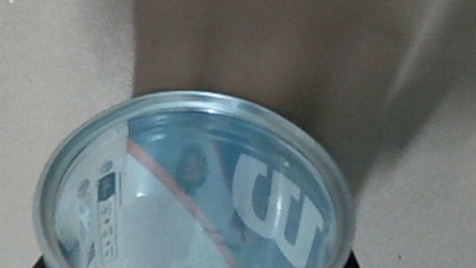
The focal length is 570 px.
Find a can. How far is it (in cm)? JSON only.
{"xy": [196, 221], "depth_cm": 17.3}
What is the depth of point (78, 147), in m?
0.146
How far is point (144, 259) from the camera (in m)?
0.174
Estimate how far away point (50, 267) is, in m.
0.119
